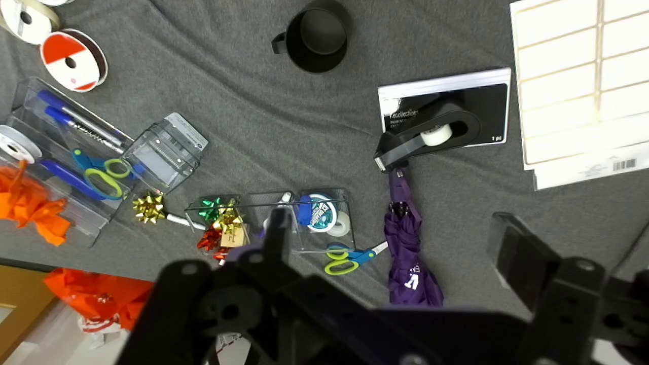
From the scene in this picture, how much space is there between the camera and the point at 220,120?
685 mm

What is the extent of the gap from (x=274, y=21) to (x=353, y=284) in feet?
1.995

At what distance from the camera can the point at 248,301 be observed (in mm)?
114

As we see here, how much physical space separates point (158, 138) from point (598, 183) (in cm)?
78.6

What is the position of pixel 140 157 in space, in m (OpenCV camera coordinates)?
(-0.333, -0.049, 0.671)

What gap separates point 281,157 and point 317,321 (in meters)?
0.643

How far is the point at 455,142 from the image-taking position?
565 mm

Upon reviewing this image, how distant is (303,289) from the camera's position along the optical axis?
0.303ft

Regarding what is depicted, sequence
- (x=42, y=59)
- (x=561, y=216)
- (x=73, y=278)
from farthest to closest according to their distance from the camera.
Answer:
1. (x=73, y=278)
2. (x=561, y=216)
3. (x=42, y=59)

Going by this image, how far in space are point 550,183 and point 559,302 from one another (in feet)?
2.215

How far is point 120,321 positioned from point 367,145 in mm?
1336

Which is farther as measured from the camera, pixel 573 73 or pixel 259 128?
pixel 259 128

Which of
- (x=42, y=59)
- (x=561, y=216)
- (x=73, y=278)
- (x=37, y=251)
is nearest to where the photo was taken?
(x=42, y=59)

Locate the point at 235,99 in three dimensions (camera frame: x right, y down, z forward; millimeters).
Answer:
(-159, -151, 658)

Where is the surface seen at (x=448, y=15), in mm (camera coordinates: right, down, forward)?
(180, -244, 538)

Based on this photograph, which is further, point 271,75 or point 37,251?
point 37,251

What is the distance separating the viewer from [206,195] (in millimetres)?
796

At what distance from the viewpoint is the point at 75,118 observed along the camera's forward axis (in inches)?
27.84

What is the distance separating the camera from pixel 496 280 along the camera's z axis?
0.824 metres

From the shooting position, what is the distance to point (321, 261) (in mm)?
856

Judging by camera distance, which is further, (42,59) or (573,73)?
(42,59)

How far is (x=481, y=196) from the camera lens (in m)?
0.704

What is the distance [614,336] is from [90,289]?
1708 millimetres
